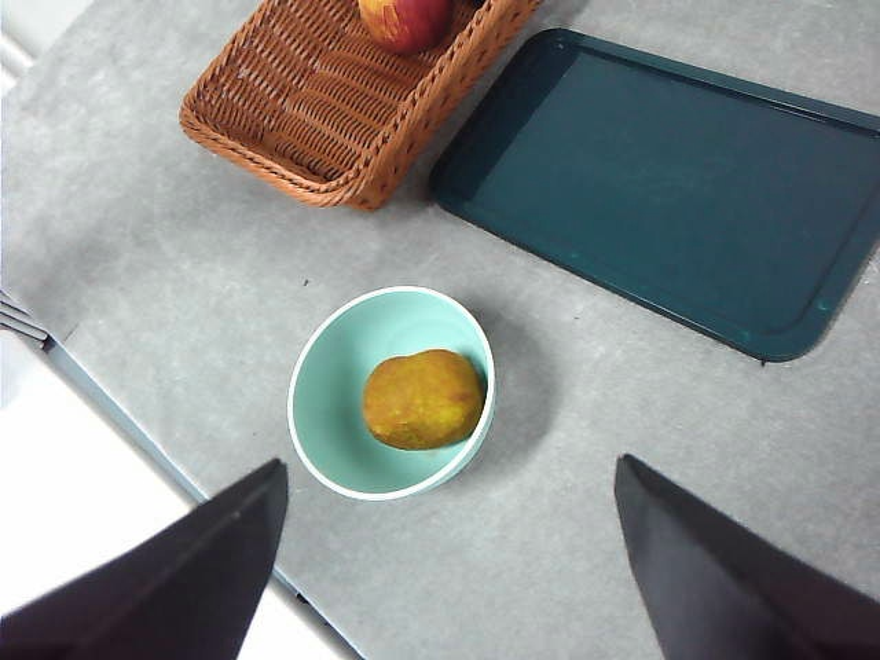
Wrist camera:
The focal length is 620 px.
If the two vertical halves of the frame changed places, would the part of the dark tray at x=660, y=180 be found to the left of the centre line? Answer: Yes
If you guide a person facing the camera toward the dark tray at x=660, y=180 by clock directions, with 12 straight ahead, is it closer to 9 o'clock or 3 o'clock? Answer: 9 o'clock
